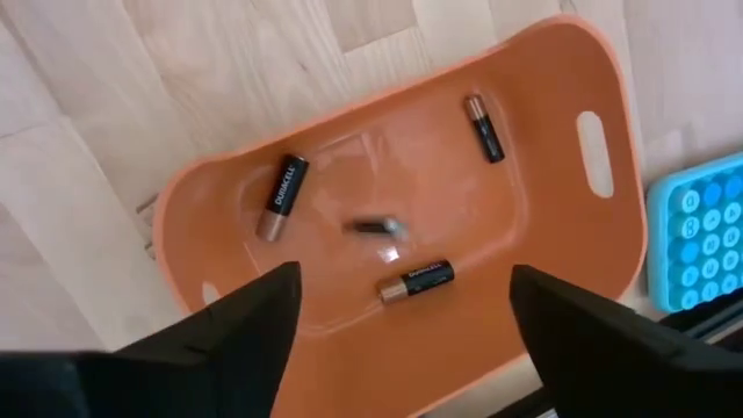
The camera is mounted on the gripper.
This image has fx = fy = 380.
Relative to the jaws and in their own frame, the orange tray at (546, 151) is 0.095m right, 0.010m up and 0.132m forward.
